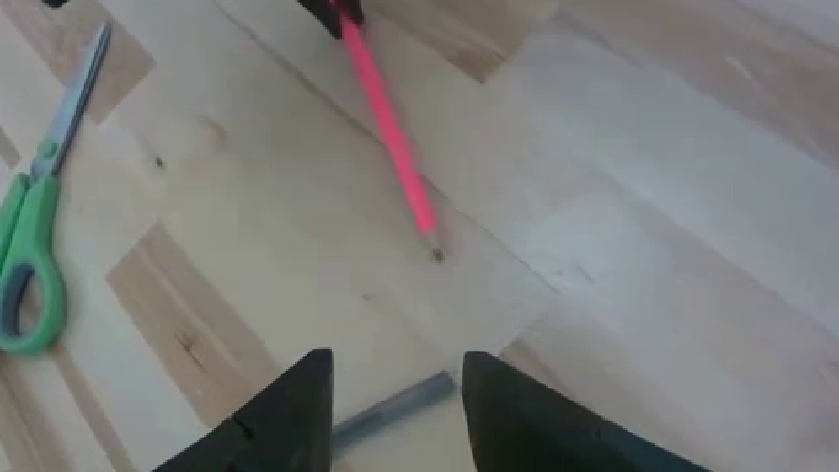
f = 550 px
Operator: Figure out whether the scissors lies left or right of the hand.
Robot: Left.
Operator: From the end effector's own viewpoint, up or down to point at the pink pen?
Robot: Up.
Operator: Estimate how much forward motion is left before the fingertips draw even with the pink pen.
Robot: 13.8 centimetres.
